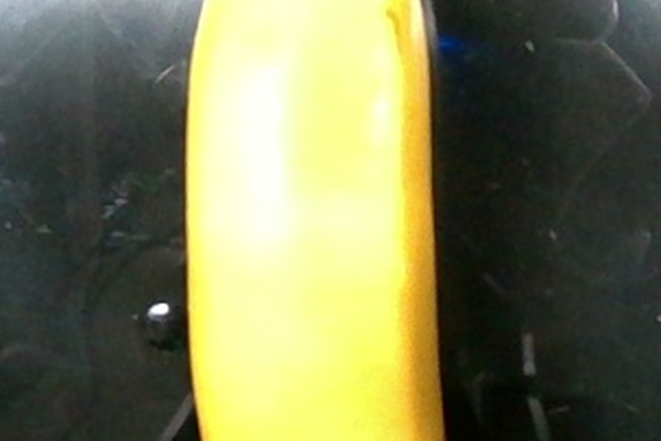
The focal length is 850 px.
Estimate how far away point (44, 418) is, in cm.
16.3
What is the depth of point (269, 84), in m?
0.112
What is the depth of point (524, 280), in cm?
15.2
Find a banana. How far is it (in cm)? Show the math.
Location: (310, 269)
Edge pixels: (187, 278), (434, 248)
Size in pixels = sqrt((434 - 187)^2 + (278 - 248)^2) = 249 px
Physical size: about 3.6 cm
Distance = focal length * physical size / size in pixels = 850 * 3.6 / 249 = 12.3 cm
